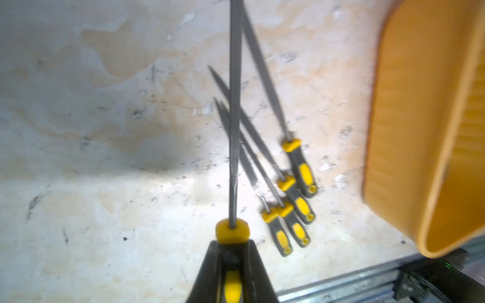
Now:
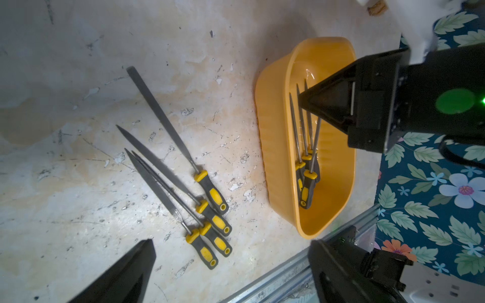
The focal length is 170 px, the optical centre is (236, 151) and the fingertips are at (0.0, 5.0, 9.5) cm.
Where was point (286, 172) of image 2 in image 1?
[422, 157]
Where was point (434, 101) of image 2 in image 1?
out of view
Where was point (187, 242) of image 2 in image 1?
[263, 221]
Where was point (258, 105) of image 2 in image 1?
[386, 55]
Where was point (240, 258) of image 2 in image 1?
[313, 251]
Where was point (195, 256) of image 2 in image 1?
[267, 237]
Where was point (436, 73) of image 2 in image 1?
out of view
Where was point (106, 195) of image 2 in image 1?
[190, 150]
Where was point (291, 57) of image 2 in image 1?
out of view
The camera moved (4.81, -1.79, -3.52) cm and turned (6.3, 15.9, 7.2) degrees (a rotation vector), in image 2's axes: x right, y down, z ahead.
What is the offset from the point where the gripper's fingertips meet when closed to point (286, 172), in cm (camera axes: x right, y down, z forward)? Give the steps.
Match in image 1: (422, 157)
Lens distortion: small
Corrected for the turn = (422, 157) rotated by (-6.3, -15.9, -7.2) degrees = (342, 157)
Shift in x = 342 - 286 = 56 px
Pixels from centre = 342 - 236 = 106 px
Depth = (focal length * move right - pixels from centre * move ahead) / shift = (170 * 4.81 - 106 * (-3.52)) / 56 = (817.7 - (-373.12)) / 56 = 1190.82 / 56 = 21.3 cm
Right of the camera: about 6.3 cm
Down from the camera: about 2.4 cm
From the fingertips = (right, down, depth) - fingertips = (6.3, 2.4, 21.3) - (0.0, 5.0, 9.5) = (6.3, -2.6, 11.8) cm
If I closed now, would that point be between the fingertips? no
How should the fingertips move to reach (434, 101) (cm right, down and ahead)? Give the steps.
Match in image 1: out of view, so can't triangulate
Depth by eye: about 10.3 cm
Right of the camera: about 12.1 cm
Down from the camera: about -2.9 cm
From the fingertips = (right, down, depth) - fingertips = (12.1, -2.9, 10.3) - (0.0, 5.0, 9.5) = (12.1, -7.9, 0.8) cm
If I closed now, would that point be between the fingertips? no
